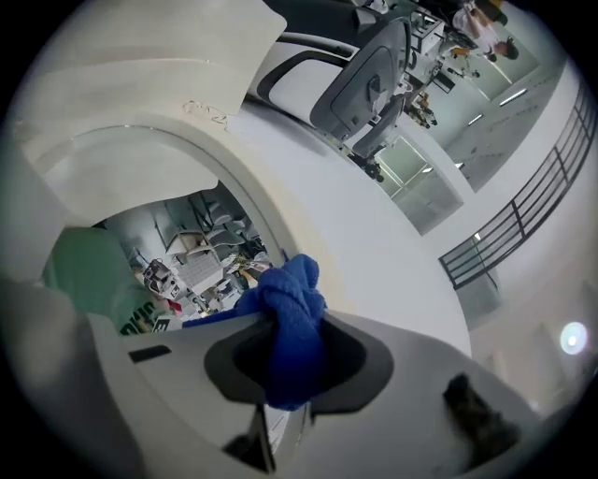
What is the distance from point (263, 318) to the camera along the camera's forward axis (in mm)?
83

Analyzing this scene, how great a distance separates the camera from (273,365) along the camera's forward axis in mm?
74

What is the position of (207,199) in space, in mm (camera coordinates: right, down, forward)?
(-962, -417, 1279)

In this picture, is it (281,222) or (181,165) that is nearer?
(281,222)

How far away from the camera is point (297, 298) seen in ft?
0.296

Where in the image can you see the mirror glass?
(177, 235)

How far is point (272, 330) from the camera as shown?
81 mm

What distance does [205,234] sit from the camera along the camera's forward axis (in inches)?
61.66

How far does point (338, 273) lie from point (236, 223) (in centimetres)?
99.7

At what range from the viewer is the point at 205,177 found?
2.056 feet

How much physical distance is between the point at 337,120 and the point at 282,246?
67.3 centimetres

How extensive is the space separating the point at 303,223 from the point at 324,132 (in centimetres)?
66.2

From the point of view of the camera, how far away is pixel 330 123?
52.5cm

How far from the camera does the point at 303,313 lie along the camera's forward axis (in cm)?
8.6

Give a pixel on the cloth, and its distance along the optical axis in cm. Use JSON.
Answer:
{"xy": [291, 308], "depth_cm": 8.6}

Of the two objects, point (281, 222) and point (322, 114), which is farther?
point (322, 114)

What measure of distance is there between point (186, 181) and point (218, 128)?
1.745ft

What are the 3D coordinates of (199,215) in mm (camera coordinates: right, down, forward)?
(-1196, -288, 1447)
